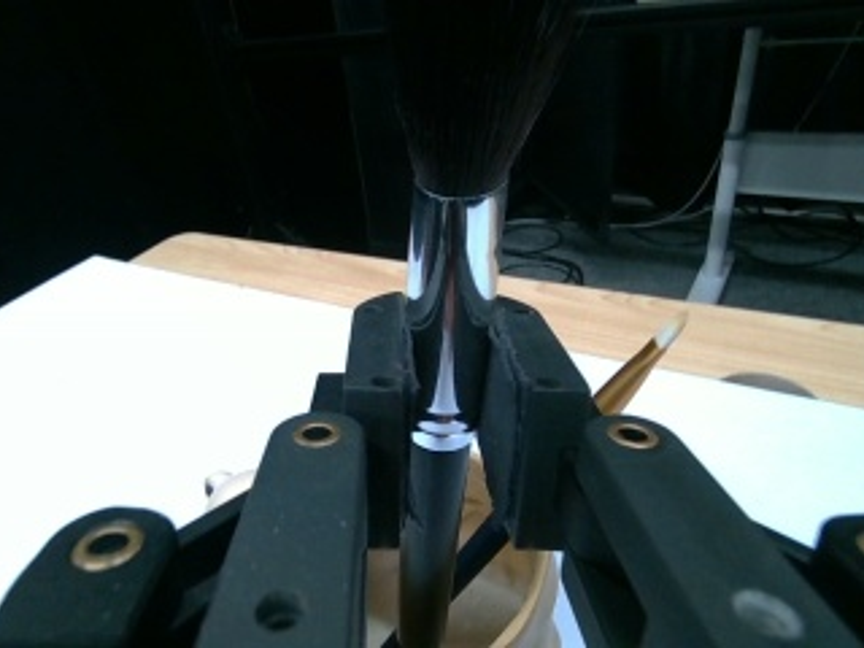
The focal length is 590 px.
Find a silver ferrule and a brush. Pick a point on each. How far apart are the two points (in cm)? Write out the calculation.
Silver ferrule: at (452, 263), depth ≈ 8.7 cm
Brush: at (468, 109), depth ≈ 7.0 cm
Difference across the image ≈ 1.7 cm
Depth difference = 8.7 - 7.0 = 1.7 cm
Straight-line distance = √(difference across the image² + depth difference²) = √(1.7² + 1.7²) = 2.4 cm
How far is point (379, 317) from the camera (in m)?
0.099
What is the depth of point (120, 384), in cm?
36.9
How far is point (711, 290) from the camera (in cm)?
148.5
